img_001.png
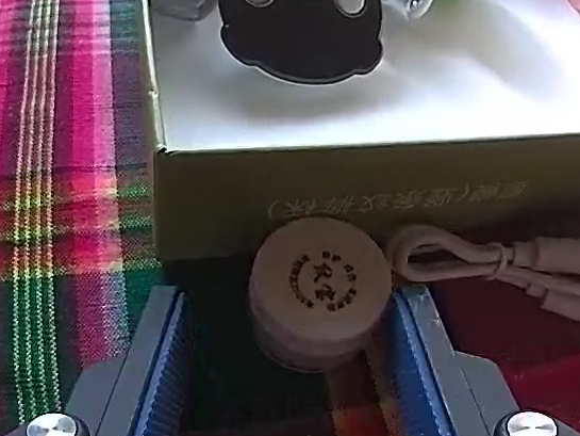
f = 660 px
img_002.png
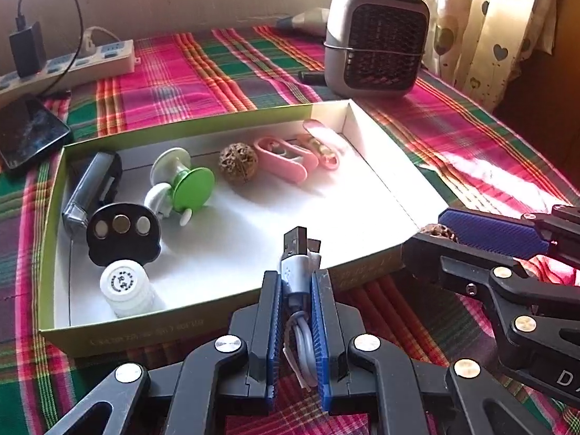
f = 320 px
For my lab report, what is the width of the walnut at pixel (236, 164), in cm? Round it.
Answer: 3 cm.
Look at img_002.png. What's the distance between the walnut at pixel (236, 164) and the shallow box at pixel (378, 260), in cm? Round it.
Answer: 11 cm.
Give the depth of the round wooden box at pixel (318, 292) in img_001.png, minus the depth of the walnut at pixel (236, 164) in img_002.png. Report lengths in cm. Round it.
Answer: -10 cm.
